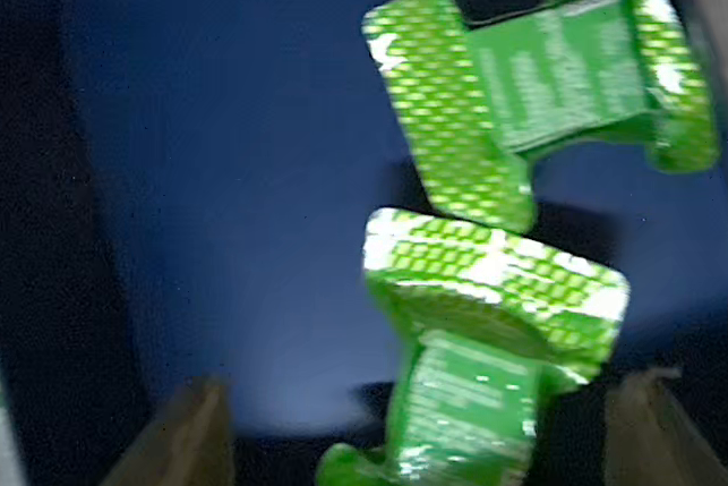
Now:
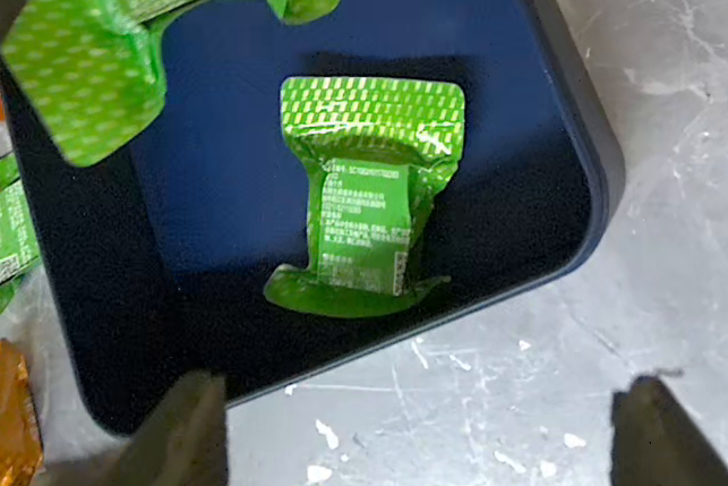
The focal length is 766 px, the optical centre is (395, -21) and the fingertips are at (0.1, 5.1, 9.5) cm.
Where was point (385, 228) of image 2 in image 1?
[496, 434]
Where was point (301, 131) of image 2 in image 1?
[393, 279]
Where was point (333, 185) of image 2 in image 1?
[432, 364]
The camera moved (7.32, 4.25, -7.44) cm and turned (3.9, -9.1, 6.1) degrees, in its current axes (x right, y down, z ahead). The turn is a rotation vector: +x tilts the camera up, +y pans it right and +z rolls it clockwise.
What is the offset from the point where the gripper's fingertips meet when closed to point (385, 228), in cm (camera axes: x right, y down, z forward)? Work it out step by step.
Match in image 1: (496, 434)
Lens distortion: small
Without the rotation = (496, 434) rotated by (-3.9, 9.1, -6.1) degrees = (687, 507)
Disparity in x = 687 − 385 = 302 px
Pixels from centre = 687 − 395 = 292 px
Depth = (focal length × move right − pixels from centre × move ahead) ÷ disparity = (766 × 7.32 − 292 × (-7.44)) ÷ 302 = (5607.12 − (-2172.48)) ÷ 302 = 7779.6 ÷ 302 = 25.8 cm
Right of the camera ≈ -0.3 cm
Down from the camera ≈ 7.8 cm
From the fingertips = (right, down, depth) − fingertips = (-0.3, 7.8, 25.8) − (0.1, 5.1, 9.5) = (-0.4, 2.7, 16.3) cm
Would the fingertips close on that exact spot? no
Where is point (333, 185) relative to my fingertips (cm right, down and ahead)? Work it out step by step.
Match in image 1: (432, 364)
Lens distortion: small
Without the rotation = (432, 364) rotated by (-3.9, 9.1, -6.1) degrees = (606, 429)
Disparity in x = 606 − 333 = 273 px
Pixels from centre = 606 − 395 = 211 px
Depth = (focal length × move right − pixels from centre × move ahead) ÷ disparity = (766 × 7.32 − 211 × (-7.44)) ÷ 273 = (5607.12 − (-1569.84)) ÷ 273 = 7176.96 ÷ 273 = 26.3 cm
Right of the camera ≈ -2.1 cm
Down from the camera ≈ 6.6 cm
From the fingertips = (right, down, depth) − fingertips = (-2.1, 6.6, 26.3) − (0.1, 5.1, 9.5) = (-2.2, 1.5, 16.8) cm
Would the fingertips close on that exact spot? no
